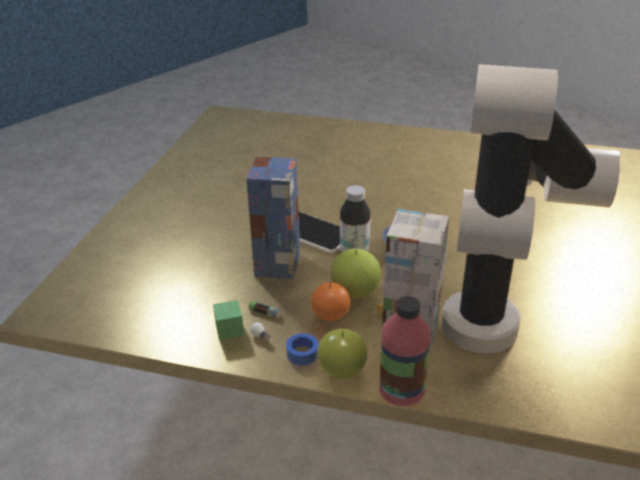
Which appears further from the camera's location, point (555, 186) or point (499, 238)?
point (555, 186)

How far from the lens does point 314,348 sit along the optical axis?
103.2 centimetres

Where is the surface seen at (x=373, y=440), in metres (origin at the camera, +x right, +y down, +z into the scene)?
(0.127, 0.476, 1.706)

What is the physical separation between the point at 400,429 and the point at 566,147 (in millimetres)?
975

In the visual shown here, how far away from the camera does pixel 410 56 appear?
379.6cm

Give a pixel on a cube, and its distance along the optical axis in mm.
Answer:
(228, 319), 1060 mm

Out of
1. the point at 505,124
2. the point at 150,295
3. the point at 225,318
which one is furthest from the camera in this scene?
the point at 150,295

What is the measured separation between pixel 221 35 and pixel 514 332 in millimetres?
3135

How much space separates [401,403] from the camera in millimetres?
963

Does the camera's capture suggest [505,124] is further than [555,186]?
No

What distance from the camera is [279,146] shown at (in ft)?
5.234

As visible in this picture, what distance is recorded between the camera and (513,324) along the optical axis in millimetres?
1046

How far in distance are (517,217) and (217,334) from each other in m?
0.471

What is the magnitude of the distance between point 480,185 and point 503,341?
9.59 inches

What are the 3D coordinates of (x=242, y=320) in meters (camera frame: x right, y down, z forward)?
(-0.115, 0.120, 1.068)

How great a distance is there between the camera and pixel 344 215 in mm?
1185

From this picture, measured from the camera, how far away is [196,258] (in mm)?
1250

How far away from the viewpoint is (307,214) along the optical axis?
53.07 inches
